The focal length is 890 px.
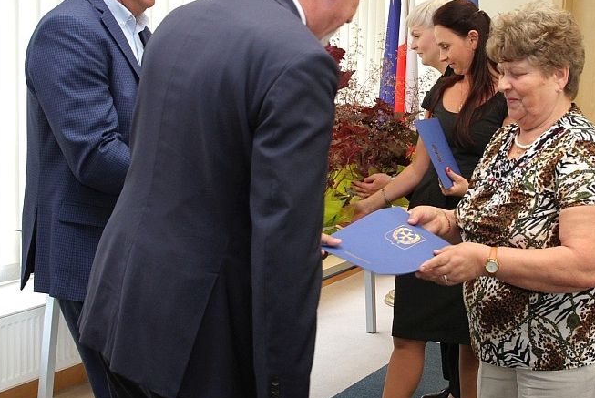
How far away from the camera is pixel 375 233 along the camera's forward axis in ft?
6.03

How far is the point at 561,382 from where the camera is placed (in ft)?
5.84

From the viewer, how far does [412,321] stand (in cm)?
281

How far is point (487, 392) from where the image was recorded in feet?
6.46

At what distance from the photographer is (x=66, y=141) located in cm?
206

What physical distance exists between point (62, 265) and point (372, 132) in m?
1.09

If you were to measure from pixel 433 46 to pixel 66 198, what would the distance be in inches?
55.7

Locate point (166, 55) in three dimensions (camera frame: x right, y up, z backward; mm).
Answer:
(-210, 231, -1422)

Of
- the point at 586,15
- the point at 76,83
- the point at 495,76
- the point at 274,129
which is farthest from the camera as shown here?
the point at 586,15

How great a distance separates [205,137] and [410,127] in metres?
1.80

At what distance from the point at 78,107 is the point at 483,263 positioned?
100 cm

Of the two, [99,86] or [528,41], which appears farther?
[99,86]

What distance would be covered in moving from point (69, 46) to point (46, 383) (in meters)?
1.73

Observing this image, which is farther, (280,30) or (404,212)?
(404,212)

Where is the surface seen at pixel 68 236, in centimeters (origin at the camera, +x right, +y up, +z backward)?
(-55, -9, -216)

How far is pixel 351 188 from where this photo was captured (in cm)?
273

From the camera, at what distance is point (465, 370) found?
293cm

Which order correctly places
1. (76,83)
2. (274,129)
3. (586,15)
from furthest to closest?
(586,15) → (76,83) → (274,129)

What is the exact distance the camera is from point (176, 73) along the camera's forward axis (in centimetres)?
139

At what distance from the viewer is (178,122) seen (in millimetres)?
1386

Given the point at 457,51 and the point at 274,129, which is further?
the point at 457,51

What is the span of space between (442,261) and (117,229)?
643 millimetres

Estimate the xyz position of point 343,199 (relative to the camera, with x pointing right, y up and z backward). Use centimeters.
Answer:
(14, 0, -269)
